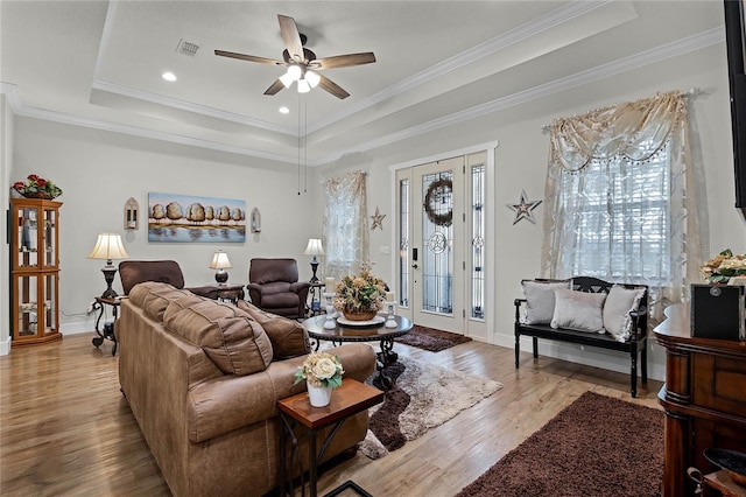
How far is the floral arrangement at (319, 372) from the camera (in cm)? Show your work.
Edge pixels: (294, 373), (344, 373)
Physical size ≈ 21.6 cm
Size in the image = 344 − 294 = 50 px
Focal length ≈ 360 px
Distance from the camera = focal length × physical size ÷ size in the image = 360 × 21.6 ÷ 50 = 155.5 cm
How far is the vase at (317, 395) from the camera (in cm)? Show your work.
Edge pixels: (307, 390), (332, 390)
Physical size ≈ 11.1 cm
Size in the image = 332 − 307 = 25 px
Distance from the camera = focal length × physical size ÷ size in the image = 360 × 11.1 ÷ 25 = 159.8 cm
